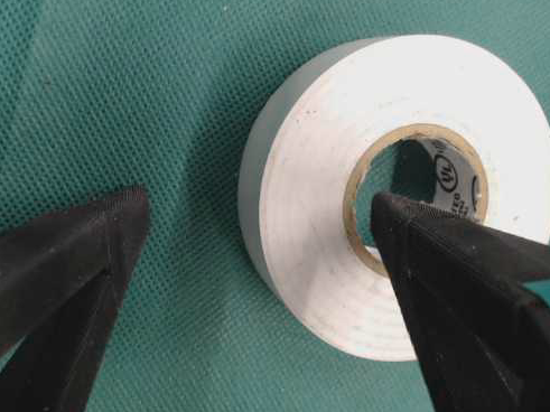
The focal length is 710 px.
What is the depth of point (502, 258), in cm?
10.7
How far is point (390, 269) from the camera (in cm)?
15.3
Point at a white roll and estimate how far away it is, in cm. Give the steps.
Location: (316, 171)
Edge pixels: (271, 289), (516, 73)
Size in pixels = √((516 − 271)² + (289 − 73)²) = 327 px
True size ≈ 7.3 cm
Depth = focal length × true size / size in pixels = 710 × 7.3 / 327 = 15.9 cm
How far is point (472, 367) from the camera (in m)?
0.124
